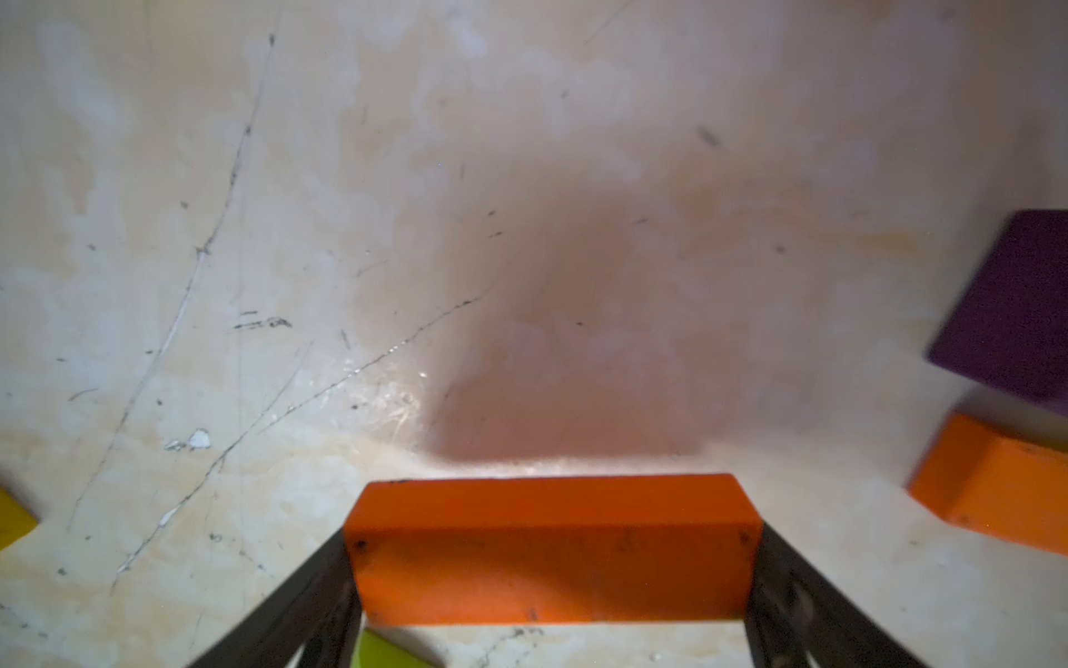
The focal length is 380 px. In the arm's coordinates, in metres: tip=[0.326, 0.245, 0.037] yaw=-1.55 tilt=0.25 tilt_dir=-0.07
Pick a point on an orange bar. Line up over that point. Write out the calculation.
Orange bar: pixel (552, 549)
Where the gripper would land: (536, 544)
Gap right in the image ≈ 0.003 m
Gap up in the image ≈ 0.007 m
Image right, in the arm's axes = (cos(yaw), sin(yaw)) = (cos(-1.55), sin(-1.55)) = (0.021, -1.000)
Image up, in the arm's axes = (-sin(yaw), cos(yaw)) = (1.000, 0.021)
Move = gap right × image right + gap up × image up = 0.003 × (0.021, -1.000) + 0.007 × (1.000, 0.021) = (0.007, -0.003) m
Goal = tip + move = (0.326, 0.245) + (0.007, -0.003) = (0.333, 0.242) m
Distance to move = √(0.007² + (-0.003)²) = 0.008 m
Lined up to begin with (within 0.02 m)? 0.008 < 0.02, so yes
